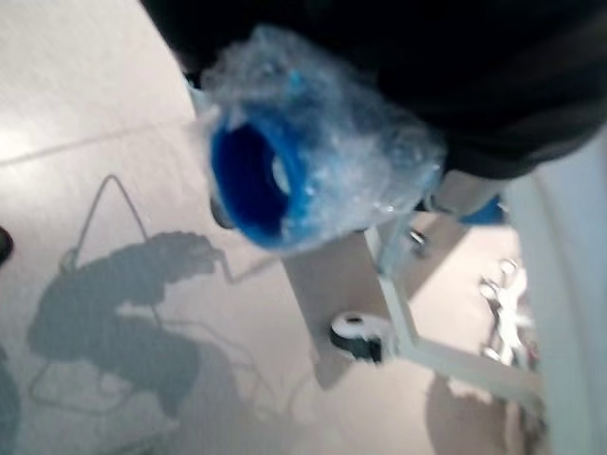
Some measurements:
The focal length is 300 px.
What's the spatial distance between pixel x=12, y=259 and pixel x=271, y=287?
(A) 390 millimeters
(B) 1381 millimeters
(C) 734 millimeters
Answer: (A)
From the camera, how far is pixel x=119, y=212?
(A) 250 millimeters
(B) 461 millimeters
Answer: (B)
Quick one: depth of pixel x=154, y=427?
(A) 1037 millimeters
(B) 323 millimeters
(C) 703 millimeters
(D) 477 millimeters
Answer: (D)
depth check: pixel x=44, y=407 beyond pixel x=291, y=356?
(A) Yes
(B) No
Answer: (B)
